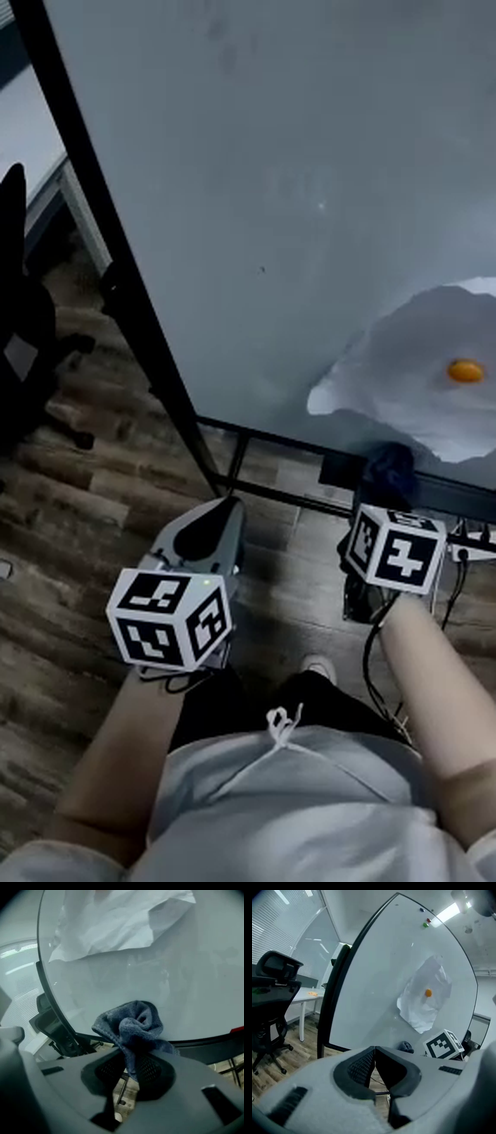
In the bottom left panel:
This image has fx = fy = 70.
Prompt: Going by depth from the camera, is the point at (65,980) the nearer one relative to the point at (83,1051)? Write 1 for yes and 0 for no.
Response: 1

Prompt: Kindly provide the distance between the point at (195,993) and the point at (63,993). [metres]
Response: From the point at (195,993) to the point at (63,993) it is 0.266 meters.

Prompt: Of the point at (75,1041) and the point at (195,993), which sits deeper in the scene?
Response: Of the point at (75,1041) and the point at (195,993), the one with the larger depth is the point at (75,1041).

